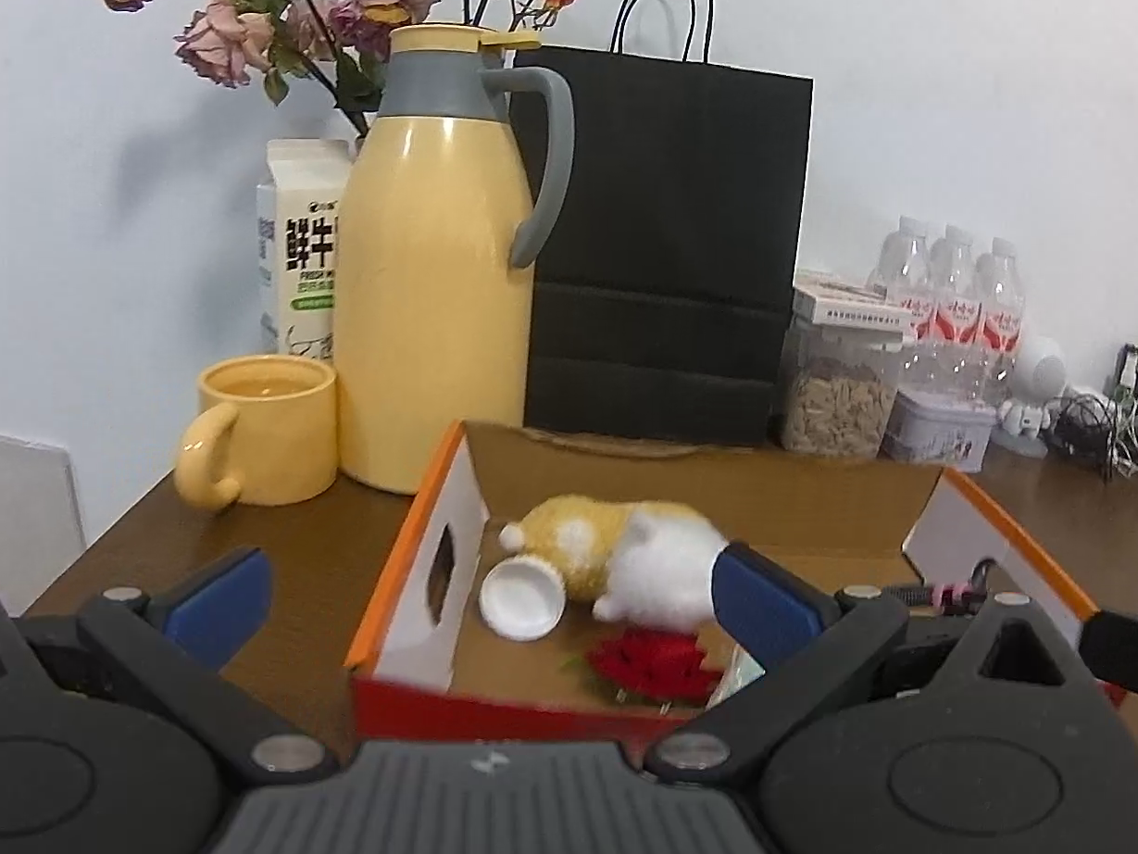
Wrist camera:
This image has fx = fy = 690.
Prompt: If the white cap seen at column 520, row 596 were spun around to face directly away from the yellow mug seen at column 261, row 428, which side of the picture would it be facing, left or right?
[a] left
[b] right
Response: [b] right

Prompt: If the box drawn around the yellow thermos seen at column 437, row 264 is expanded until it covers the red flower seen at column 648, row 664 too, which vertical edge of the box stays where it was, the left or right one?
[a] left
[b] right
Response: [a] left

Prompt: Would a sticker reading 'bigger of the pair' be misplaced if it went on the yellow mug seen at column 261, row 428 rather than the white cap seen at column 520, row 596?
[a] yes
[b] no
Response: [b] no

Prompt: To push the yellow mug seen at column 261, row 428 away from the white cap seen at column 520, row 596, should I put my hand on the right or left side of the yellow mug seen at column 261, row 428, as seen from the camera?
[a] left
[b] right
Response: [b] right

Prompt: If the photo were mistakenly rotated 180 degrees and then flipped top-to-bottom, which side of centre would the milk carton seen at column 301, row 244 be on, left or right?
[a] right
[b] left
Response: [a] right

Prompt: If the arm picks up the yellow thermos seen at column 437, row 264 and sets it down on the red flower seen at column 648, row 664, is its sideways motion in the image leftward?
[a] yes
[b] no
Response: [b] no

